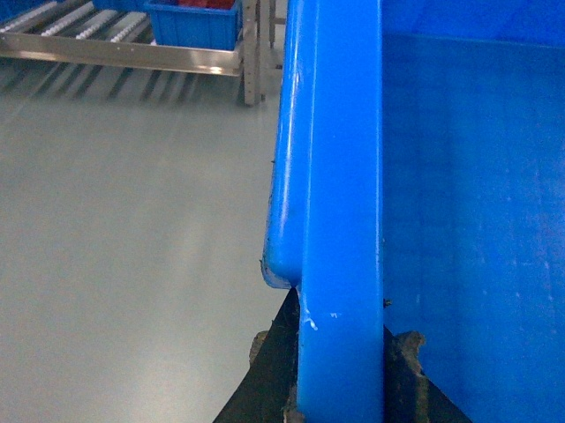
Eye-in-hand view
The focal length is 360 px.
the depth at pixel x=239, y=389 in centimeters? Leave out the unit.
6.6
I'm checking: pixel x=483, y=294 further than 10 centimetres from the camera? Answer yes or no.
yes
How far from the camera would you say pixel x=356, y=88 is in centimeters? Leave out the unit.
7.6
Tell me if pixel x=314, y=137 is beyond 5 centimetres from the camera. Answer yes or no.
yes
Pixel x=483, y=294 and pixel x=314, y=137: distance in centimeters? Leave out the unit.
20.2
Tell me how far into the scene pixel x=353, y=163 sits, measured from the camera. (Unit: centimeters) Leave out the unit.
7.2
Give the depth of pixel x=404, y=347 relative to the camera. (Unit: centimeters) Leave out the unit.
7.2
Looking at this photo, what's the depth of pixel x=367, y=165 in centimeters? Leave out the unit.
7.2
